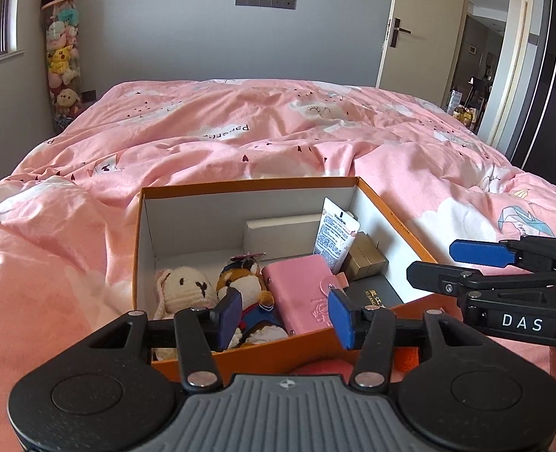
> Of the white box at x=285, y=227 and the fox plush at x=246, y=278, which lies nearer to the camera?
The fox plush
> Need the closer of the black book at x=377, y=294 and the cream bunny plush at x=188, y=285 to the camera.
The cream bunny plush
> In terms of distance from the camera, by what margin does the orange box at x=246, y=183 exceed the pink snap wallet at x=304, y=298?
5.6cm
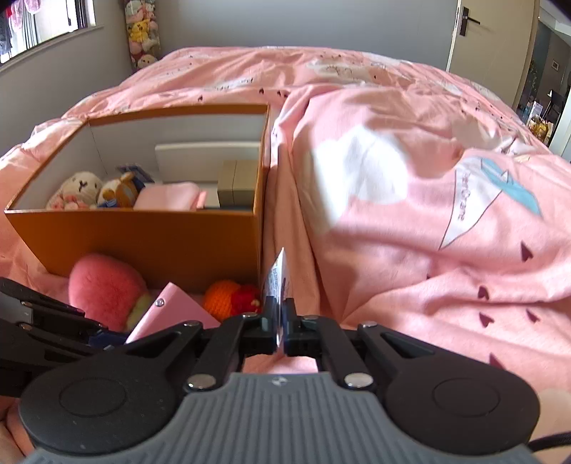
> Of the spot at x=256, y=29 and the orange box at x=142, y=235, which lies nearer to the camera?
The orange box at x=142, y=235
> Need the closer of the spot at x=210, y=351 and the spot at x=156, y=123 to the camera.
The spot at x=210, y=351
> In terms of distance from the camera, by what margin does the spot at x=437, y=91 exceed the spot at x=236, y=123?
40.8cm
